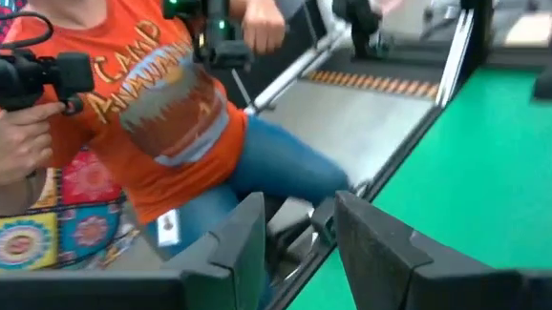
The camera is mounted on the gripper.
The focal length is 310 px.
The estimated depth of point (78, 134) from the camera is 0.656 m.
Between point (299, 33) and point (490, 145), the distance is 2.475 m.
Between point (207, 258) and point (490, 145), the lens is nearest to point (207, 258).
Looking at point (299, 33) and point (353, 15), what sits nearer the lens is point (353, 15).
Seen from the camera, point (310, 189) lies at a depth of 0.882 m.
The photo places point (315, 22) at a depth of 2.880 m.
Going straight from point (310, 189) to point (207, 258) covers 0.831 m.
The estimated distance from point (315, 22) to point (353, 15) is 2.397 m.
